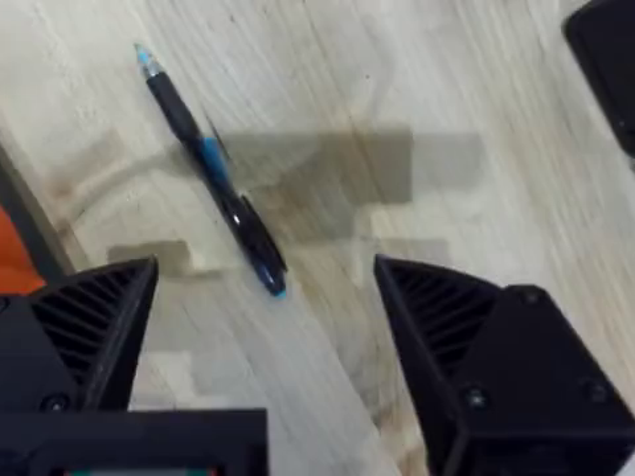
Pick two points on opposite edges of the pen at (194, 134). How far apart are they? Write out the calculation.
Real size: about 14.2 cm
Edge pixels: (143, 46), (285, 287)
Apparent size = sqrt((285 - 143)^2 + (287 - 46)^2) = 280 px
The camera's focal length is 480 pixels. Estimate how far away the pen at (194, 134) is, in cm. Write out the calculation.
Distance from the camera = focal length * real size / apparent size = 480 * 14.2 / 280 = 24.3 cm
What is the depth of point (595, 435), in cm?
10.0
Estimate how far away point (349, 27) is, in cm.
24.5
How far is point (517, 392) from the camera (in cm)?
11.1
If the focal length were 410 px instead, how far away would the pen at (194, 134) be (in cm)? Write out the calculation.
Distance from the camera = focal length * real size / apparent size = 410 * 14.2 / 280 = 20.8 cm
